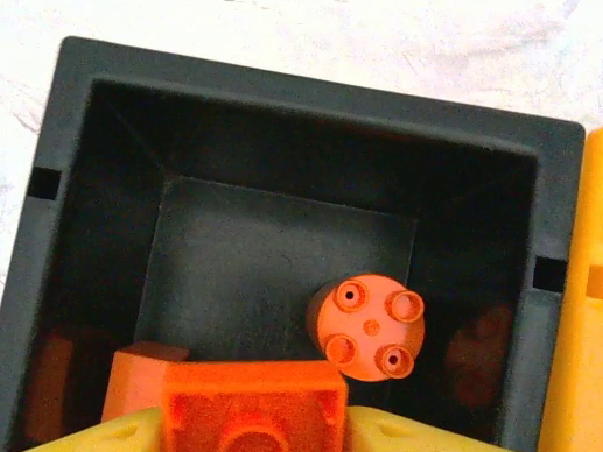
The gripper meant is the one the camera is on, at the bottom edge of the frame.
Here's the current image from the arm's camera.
<question>sideways move needed to align with the black plastic bin at x=202, y=192? Give it in metres. Reply in plain English.</question>
<answer>Maybe 0.02 metres left.</answer>
<question>how much distance between gripper fingers and the hollow orange plastic brick at x=253, y=429
Give it in metres. Reply in plain English.</question>
<answer>0.02 metres.</answer>
<question>To line the tool tip up with the black plastic bin at x=202, y=192, do you move up or down in the image? Reply in plain English.</question>
<answer>Head up to aim at the black plastic bin at x=202, y=192.</answer>
